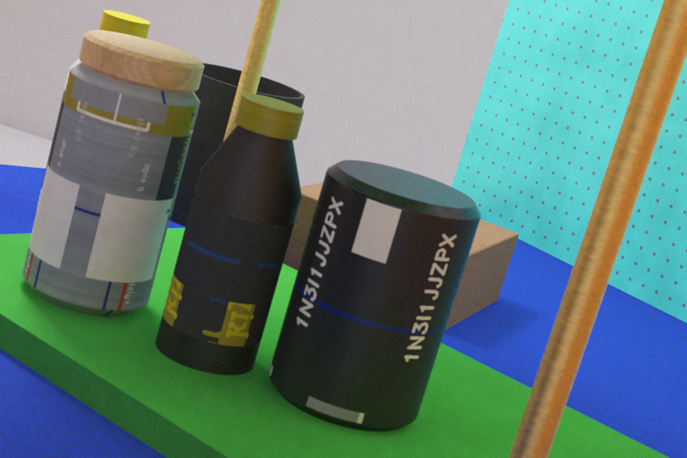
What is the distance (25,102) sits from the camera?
444.3cm

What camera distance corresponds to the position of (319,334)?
1.898 feet

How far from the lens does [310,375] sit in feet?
1.91

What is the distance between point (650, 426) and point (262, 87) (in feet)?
1.25

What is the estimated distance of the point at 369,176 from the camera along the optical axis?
1.916ft

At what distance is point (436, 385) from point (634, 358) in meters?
0.27

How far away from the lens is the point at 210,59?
4300 millimetres

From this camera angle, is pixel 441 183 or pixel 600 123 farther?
pixel 600 123

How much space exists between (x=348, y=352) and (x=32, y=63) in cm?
403.1

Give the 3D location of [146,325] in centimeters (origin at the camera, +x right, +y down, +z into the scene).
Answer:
(-9.8, 4.8, 64.0)

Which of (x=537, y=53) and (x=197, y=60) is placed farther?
(x=537, y=53)

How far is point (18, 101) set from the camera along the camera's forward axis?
4447 mm

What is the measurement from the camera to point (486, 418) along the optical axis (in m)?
0.65

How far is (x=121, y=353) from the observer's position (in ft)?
1.95

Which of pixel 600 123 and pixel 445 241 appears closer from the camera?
pixel 445 241

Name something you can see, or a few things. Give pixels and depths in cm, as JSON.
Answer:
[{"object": "jar", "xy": [113, 174], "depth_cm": 60.8}, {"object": "can", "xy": [373, 295], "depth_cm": 56.8}]

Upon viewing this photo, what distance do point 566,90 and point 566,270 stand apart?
0.17 metres

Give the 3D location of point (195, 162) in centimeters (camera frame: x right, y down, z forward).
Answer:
(-10.2, -4.6, 88.7)
